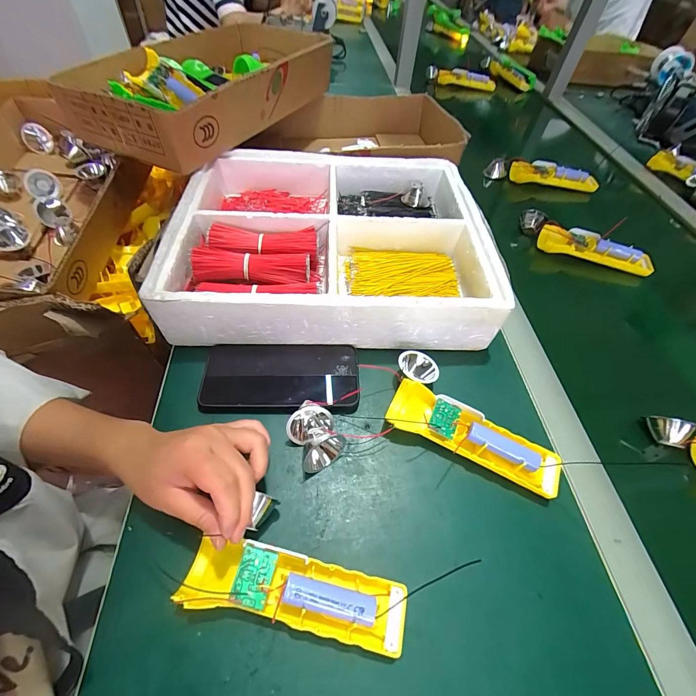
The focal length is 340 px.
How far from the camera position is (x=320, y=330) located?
1.229 feet

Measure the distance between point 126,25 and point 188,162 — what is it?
2351 mm

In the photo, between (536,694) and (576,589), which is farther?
(576,589)

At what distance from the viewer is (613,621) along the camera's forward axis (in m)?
0.265

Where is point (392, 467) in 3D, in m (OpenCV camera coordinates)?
(0.043, 0.115, 0.328)

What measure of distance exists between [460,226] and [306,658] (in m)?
0.465

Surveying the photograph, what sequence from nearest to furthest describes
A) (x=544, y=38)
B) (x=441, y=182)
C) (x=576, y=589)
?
1. (x=576, y=589)
2. (x=441, y=182)
3. (x=544, y=38)

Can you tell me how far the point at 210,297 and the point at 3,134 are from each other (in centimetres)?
54.3

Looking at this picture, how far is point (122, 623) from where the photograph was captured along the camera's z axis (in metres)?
0.246

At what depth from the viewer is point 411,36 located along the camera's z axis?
0.740 metres

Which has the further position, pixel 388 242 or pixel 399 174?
pixel 399 174

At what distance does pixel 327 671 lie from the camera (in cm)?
24.2

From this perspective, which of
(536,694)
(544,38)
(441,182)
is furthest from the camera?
(544,38)

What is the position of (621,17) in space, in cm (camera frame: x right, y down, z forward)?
(86.1, -103.8, 108.1)

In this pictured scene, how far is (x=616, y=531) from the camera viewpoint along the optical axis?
0.303 metres

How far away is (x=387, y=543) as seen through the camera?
11.45 inches

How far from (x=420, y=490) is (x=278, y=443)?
0.466 feet

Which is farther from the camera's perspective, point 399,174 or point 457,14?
point 457,14

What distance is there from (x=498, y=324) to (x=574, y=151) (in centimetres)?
105.5

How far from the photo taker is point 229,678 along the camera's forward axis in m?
0.235

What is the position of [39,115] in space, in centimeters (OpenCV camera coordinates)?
(-49.5, -37.3, 54.2)

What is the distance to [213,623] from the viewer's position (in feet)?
0.825

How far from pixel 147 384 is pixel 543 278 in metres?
0.674
